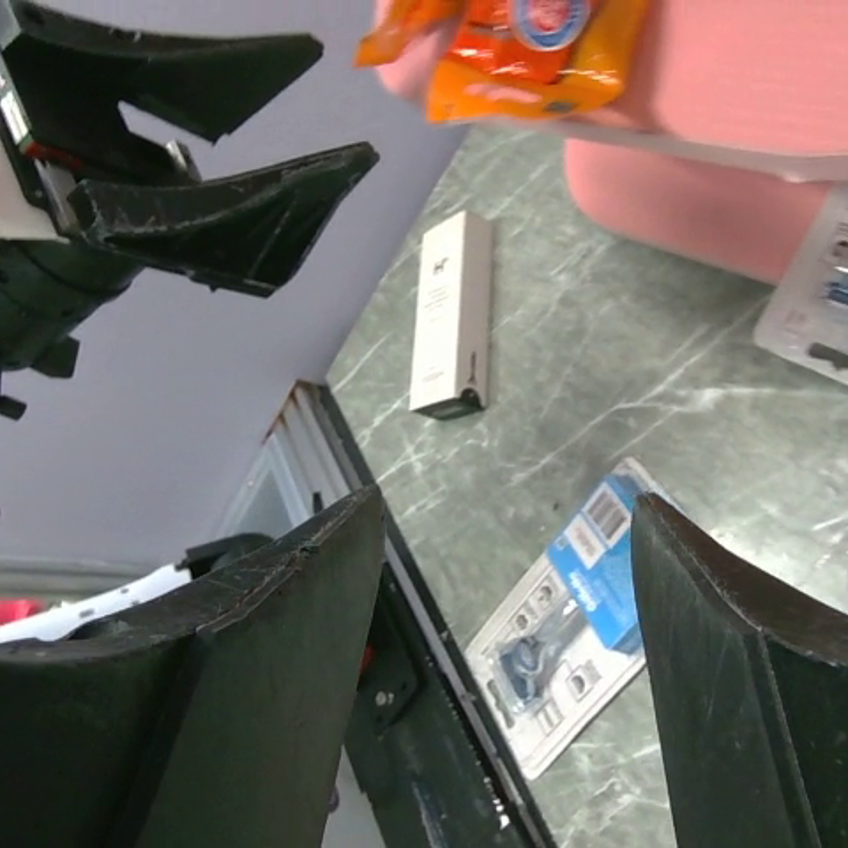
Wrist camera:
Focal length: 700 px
[request] Can you tell me the distance from the gripper's fingers to the orange packet located at (527,60) (centimetres)?
[reply] roughly 16.8 cm
